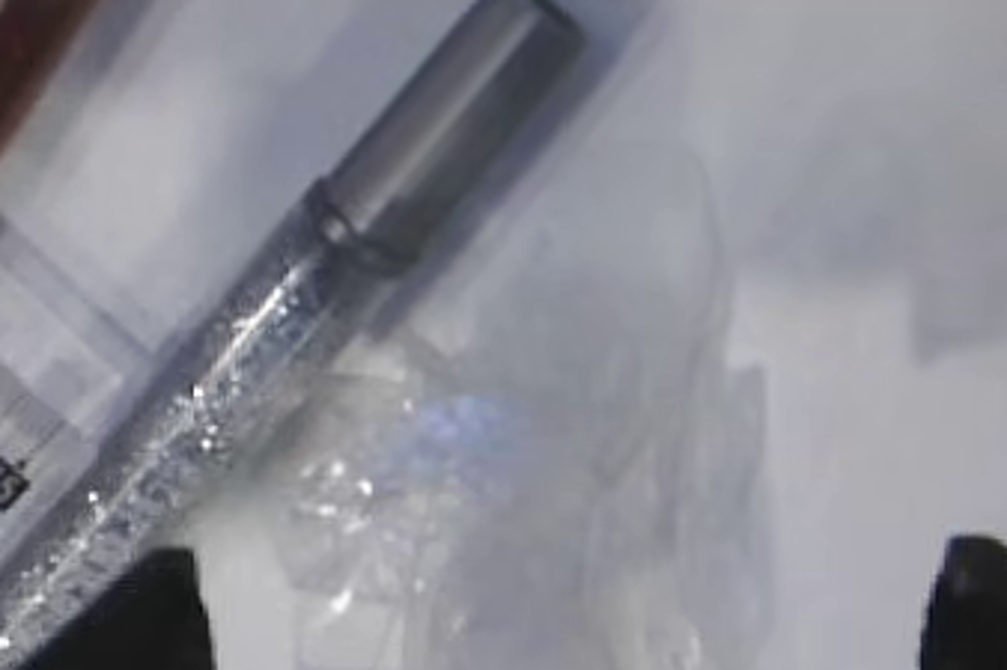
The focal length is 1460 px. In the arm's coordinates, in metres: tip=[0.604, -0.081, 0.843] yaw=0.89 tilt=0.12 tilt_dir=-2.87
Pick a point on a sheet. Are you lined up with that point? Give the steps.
Sheet: at (510, 516)
Going straight down, the gripper lands at: (591, 355)
Offset right in the picture ≈ -0.009 m
Offset up in the picture ≈ -0.020 m
Picture right, in the arm's axes = (cos(yaw), sin(yaw)) = (cos(0.89), sin(0.89)) = (0.629, 0.777)
Picture up, in the arm's axes = (-sin(yaw), cos(yaw)) = (-0.777, 0.629)
Move = offset right · picture right + offset up · picture up = -0.009 · (0.629, 0.777) + (-0.020) · (-0.777, 0.629) = (0.010, -0.020) m
Target = tip + move = (0.604, -0.081) + (0.010, -0.020) = (0.614, -0.101) m
Distance to move = √(0.010² + (-0.020)²) = 0.022 m
Lined up (within 0.02 m)? 0.022 ≥ 0.02, so no
